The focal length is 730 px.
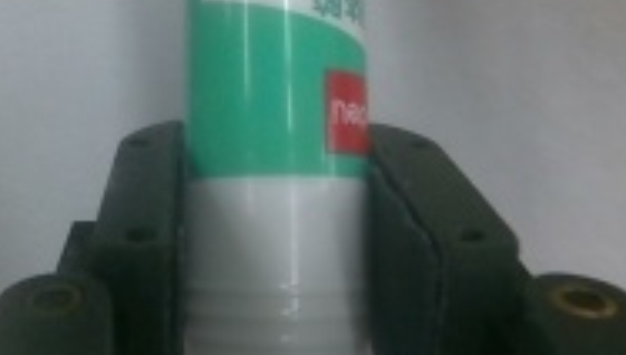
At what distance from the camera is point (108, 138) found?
161mm

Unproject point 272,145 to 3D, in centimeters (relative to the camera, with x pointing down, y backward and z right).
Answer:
(-0.3, -7.6, -0.4)

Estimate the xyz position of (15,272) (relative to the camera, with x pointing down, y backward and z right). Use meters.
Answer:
(0.021, -0.153, -0.065)

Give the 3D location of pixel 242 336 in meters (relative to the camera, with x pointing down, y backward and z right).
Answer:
(0.016, -0.075, -0.007)

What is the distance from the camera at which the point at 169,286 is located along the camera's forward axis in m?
0.065

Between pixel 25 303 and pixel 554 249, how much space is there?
12.9cm

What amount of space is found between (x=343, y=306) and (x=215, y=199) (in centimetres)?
1.7

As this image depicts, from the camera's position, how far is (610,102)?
17.3 cm

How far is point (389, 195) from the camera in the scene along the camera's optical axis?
0.078 meters

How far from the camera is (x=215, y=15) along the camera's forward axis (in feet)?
0.257

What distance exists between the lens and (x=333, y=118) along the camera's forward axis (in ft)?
0.257

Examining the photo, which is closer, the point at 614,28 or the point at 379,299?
the point at 379,299

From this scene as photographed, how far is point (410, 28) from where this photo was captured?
0.172 meters

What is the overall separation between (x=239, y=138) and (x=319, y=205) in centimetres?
1.1

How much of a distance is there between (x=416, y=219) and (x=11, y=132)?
0.385 feet

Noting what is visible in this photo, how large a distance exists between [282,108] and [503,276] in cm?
2.7

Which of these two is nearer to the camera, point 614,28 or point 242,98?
point 242,98

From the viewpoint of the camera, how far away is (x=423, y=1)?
6.82 inches

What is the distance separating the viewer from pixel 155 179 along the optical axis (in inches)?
3.00
